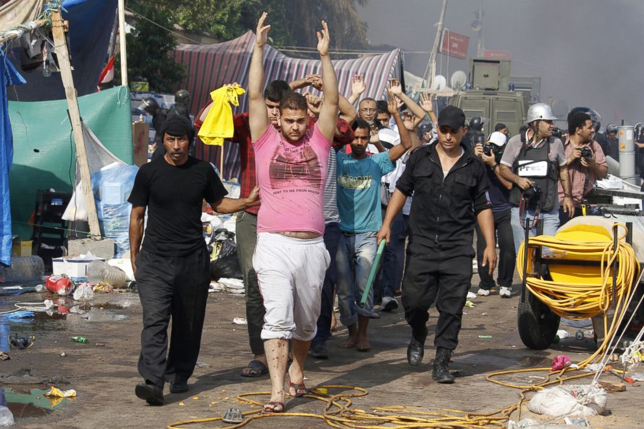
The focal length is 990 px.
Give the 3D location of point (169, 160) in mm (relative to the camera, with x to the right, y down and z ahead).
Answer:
(-1028, -364, 6699)

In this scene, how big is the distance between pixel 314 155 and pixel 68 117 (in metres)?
8.97

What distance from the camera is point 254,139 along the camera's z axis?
6434 mm

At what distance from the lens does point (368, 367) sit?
772 centimetres

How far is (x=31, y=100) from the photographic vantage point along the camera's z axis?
17.0 m

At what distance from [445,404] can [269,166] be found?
190 centimetres

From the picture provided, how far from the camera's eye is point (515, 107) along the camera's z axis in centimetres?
2400

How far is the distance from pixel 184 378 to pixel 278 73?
56.5 ft

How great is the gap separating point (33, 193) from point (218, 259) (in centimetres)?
354

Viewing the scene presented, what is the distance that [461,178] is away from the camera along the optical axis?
7.23 meters

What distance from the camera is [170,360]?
669 centimetres

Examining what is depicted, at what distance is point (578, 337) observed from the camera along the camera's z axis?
897cm

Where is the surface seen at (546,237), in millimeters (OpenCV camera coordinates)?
(1835, 191, 8094)

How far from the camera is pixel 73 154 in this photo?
14.5 m

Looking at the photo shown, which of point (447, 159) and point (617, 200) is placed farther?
point (617, 200)

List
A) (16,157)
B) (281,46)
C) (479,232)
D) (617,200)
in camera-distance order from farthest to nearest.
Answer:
(281,46)
(16,157)
(479,232)
(617,200)

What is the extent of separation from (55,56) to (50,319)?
6653 millimetres

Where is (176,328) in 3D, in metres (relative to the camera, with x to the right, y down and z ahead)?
(-0.98, 0.77, 6.72)

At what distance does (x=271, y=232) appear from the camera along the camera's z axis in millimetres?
6215

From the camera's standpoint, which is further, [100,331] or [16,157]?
[16,157]

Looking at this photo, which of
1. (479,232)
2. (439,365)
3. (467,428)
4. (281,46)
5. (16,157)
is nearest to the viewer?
(467,428)

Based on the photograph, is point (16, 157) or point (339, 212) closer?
point (339, 212)

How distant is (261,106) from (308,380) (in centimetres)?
203
